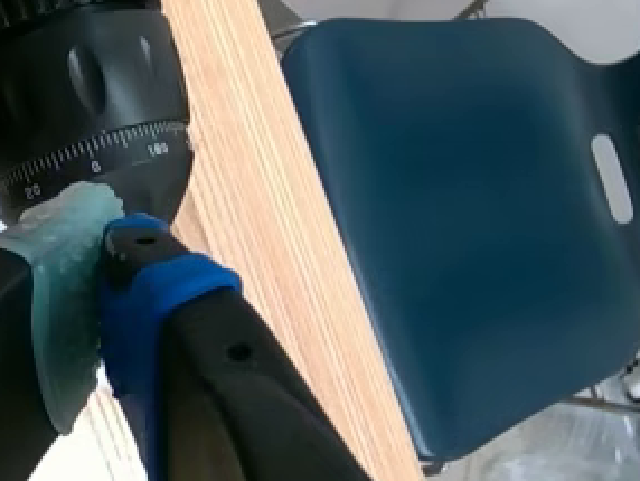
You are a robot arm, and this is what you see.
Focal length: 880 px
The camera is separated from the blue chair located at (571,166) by 1.083 m.
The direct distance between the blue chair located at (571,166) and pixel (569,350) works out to 0.220 m.
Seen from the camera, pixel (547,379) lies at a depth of 0.980 m.
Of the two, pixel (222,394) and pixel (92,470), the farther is pixel (92,470).
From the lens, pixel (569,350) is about 1.013 m away.
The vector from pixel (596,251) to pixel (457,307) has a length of 0.250 m.
